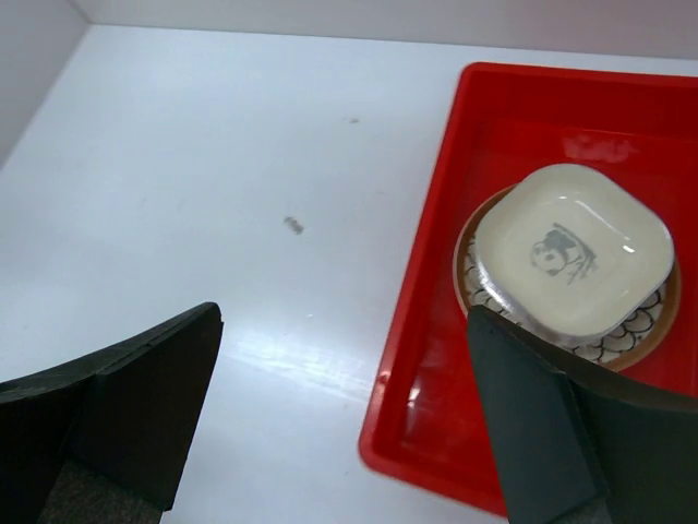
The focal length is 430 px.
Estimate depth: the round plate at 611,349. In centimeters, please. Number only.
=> 39
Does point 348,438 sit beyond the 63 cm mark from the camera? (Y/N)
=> N
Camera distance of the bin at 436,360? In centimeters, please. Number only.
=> 44
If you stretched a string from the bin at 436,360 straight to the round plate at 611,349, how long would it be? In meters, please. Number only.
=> 0.16
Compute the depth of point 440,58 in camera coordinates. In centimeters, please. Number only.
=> 59
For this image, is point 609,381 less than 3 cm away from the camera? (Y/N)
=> N
